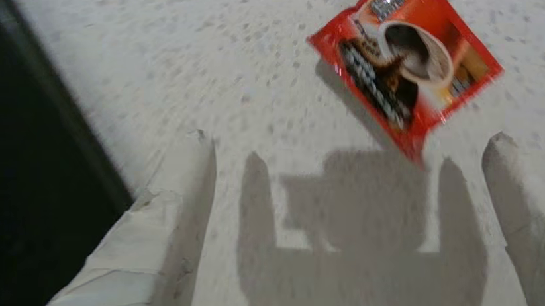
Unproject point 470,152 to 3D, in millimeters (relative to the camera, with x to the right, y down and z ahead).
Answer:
(84, 0, 173)

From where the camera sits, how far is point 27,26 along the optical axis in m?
0.20

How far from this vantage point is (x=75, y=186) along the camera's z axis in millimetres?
212

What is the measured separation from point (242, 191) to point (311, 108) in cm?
5.1

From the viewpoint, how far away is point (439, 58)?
0.521ft

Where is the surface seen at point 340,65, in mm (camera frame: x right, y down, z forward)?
(26, -34, 165)

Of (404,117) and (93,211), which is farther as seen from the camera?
(93,211)

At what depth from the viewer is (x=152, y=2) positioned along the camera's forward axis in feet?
0.61

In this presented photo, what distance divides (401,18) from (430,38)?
0.042 feet

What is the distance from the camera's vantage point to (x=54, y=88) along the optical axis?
19.9cm

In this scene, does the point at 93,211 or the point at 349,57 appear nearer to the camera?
the point at 349,57

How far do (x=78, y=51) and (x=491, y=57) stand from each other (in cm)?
17.3

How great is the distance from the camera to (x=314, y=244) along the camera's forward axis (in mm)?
197

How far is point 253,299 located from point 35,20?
160 millimetres

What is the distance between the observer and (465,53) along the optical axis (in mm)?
157

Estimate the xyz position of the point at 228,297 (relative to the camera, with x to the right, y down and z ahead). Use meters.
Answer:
(-0.022, 0.074, 0.217)

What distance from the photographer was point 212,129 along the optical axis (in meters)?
0.20

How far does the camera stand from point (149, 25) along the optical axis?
0.19m

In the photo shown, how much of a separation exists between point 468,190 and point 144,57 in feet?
0.50
